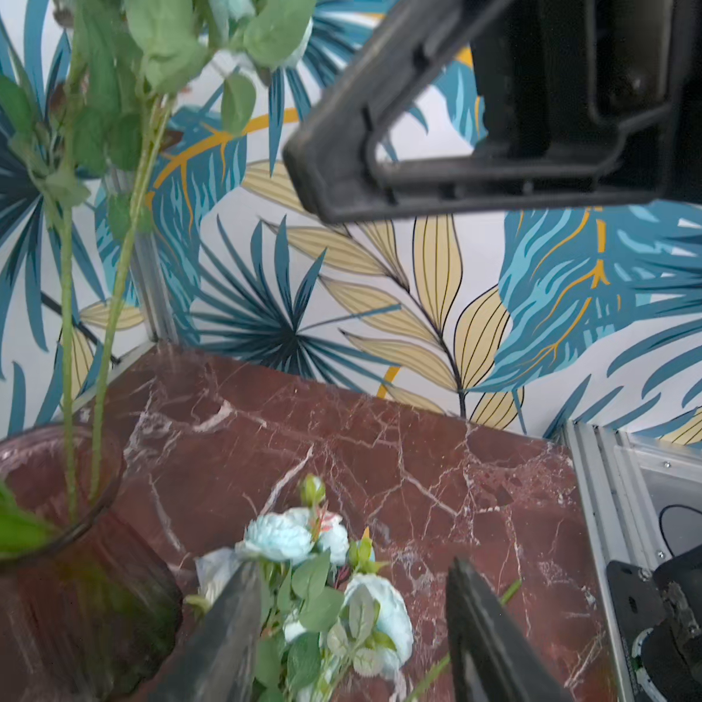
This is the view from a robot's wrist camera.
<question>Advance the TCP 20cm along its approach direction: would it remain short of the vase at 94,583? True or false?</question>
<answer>False.</answer>
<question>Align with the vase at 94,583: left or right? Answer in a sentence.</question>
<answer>To bring the tool in line with the vase at 94,583, nudge it left.</answer>
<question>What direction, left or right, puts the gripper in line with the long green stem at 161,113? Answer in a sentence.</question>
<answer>Compared with the jaws, the long green stem at 161,113 is off to the left.</answer>
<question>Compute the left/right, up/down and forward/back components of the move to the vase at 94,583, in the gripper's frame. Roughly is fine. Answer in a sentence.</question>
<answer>The TCP reaches the vase at 94,583 after a tool-frame translation of 18cm left, 17cm down and 11cm forward.</answer>
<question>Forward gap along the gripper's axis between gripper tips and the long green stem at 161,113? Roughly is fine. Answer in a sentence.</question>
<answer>Looking down the gripper's axis, the fingertips are behind the long green stem at 161,113 by 21cm.</answer>
